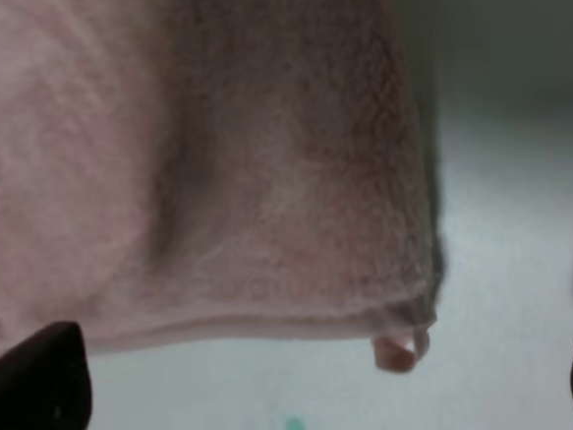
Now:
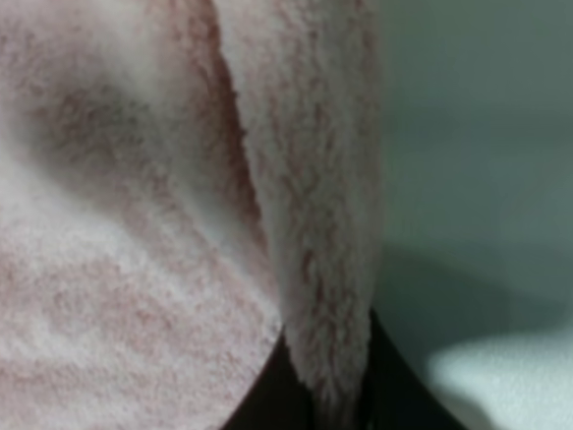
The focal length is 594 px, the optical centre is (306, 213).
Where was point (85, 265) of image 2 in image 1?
[31, 93]
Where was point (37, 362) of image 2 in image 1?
[3, 192]
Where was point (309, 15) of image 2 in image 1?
out of view
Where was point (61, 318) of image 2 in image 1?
[17, 146]
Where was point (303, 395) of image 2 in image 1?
on the gripper
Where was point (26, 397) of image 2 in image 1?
out of view
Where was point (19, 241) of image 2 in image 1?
out of view
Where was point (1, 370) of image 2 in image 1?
out of view
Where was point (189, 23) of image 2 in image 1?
out of view
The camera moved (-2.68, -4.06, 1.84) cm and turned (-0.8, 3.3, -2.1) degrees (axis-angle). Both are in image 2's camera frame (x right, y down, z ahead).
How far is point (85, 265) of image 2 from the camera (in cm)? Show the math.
Same point in image 1: (31, 93)
Lens distortion: small
Without the rotation = (31, 93) rotated by (0.8, -3.3, 2.1) degrees = (-8, 70)
Disparity in y = 70 − 265 = -195 px
Pixels from centre = 70 − 213 = -143 px
Depth = (focal length × move down − pixels from centre × move ahead) ÷ disparity = (594 × (-4.06) − (-143) × 1.84) ÷ (-195) = (-2411.64 − (-263.12)) ÷ (-195) = -2148.52 ÷ (-195) = 11.0 cm
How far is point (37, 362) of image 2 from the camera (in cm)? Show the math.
Same point in image 1: (3, 192)
Lens distortion: small
Without the rotation = (3, 192) rotated by (0.8, -3.3, 2.1) degrees = (-41, 171)
Disparity in y = 171 − 362 = -191 px
Pixels from centre = 171 − 213 = -42 px
Depth = (focal length × move down − pixels from centre × move ahead) ÷ disparity = (594 × (-4.06) − (-42) × 1.84) ÷ (-191) = (-2411.64 − (-77.28)) ÷ (-191) = -2334.36 ÷ (-191) = 12.2 cm
